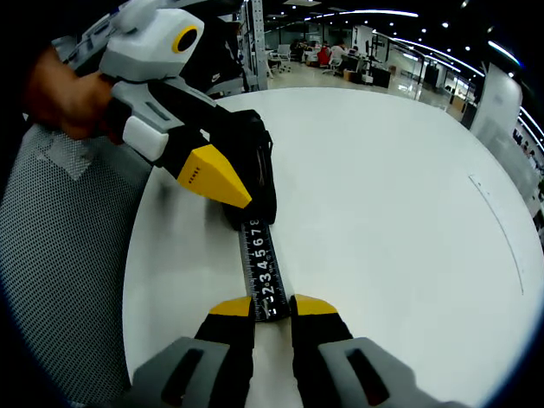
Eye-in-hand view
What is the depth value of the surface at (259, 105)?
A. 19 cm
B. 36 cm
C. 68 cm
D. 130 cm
B
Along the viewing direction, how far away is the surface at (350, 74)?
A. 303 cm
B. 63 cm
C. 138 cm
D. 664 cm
A
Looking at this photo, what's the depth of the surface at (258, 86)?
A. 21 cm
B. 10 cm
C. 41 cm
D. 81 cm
D
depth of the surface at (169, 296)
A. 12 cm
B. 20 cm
A
